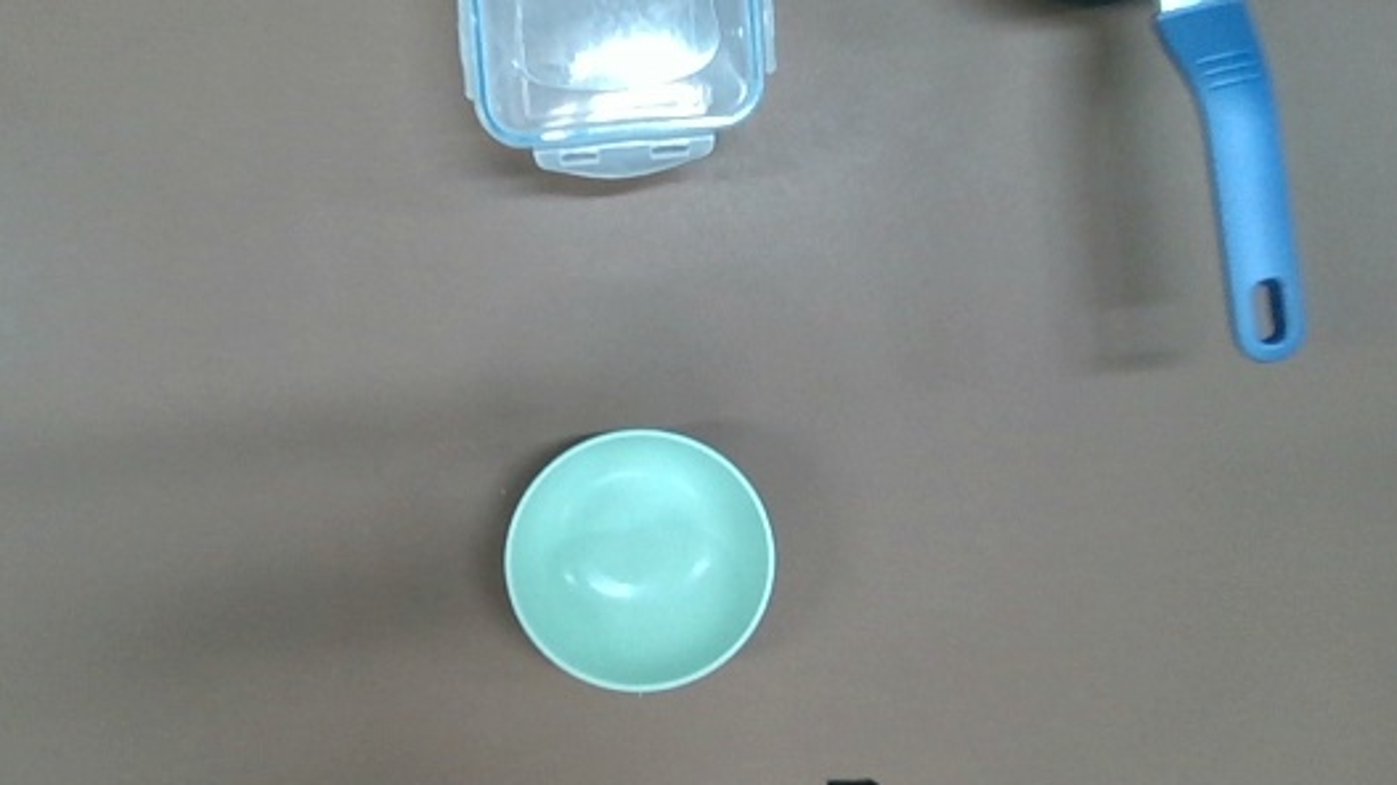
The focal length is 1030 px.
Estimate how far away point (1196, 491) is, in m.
0.556
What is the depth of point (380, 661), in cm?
57.6
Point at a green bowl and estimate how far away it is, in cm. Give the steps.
Pixel: (642, 542)
Edge pixels: (507, 560), (775, 560)
Size in the image = 775 − 507 = 268 px
Actual size ≈ 13.7 cm
Depth = focal length × actual size ÷ size in the image = 1030 × 13.7 ÷ 268 = 52.7 cm
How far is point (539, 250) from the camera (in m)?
0.541
